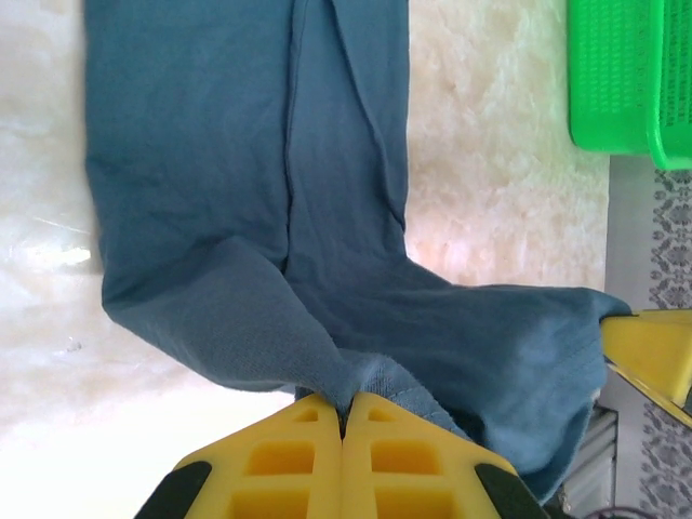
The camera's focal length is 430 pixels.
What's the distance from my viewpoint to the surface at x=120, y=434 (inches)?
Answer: 8.2 in
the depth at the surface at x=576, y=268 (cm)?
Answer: 55.0 cm
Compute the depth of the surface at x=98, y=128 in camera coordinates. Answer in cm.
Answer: 19.2 cm
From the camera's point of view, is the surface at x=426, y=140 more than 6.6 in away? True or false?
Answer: True
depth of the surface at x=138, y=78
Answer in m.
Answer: 0.200 m
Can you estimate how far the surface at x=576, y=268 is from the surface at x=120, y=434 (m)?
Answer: 0.545 m
